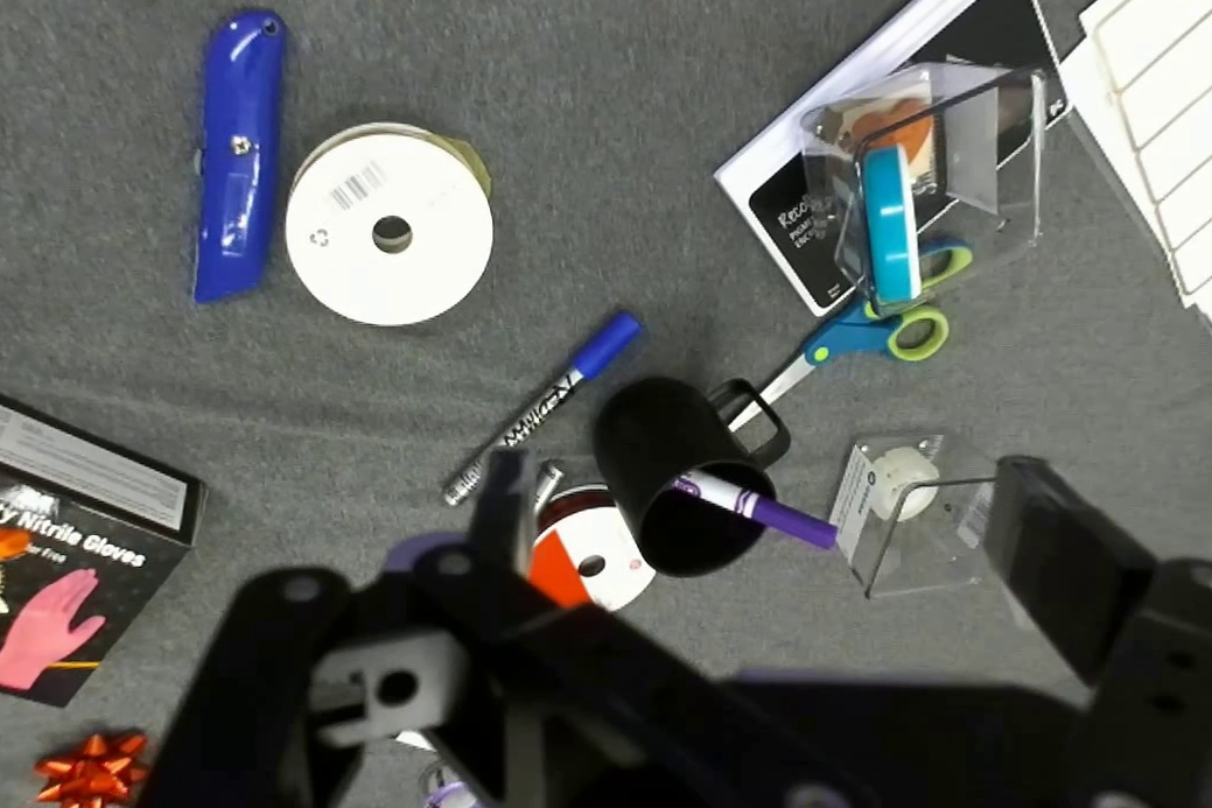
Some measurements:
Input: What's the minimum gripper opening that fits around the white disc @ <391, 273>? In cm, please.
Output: 10.0 cm
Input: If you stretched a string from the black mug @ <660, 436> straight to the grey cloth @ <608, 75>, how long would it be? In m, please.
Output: 0.199 m
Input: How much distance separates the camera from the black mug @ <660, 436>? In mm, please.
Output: 492 mm
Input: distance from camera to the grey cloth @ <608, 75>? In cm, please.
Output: 44.5 cm
